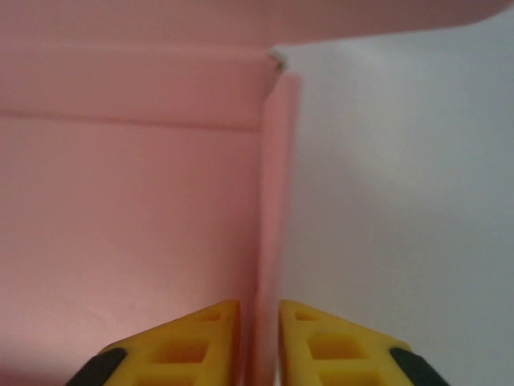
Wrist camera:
If the end effector should aim straight at the paper box near (128, 209), what in-plane move is needed, in m?
Left by 0.047 m; up by 0.019 m.
How far should I advance the hand so its fingertips are level with the paper box near (128, 209), in m?
About 0.028 m.
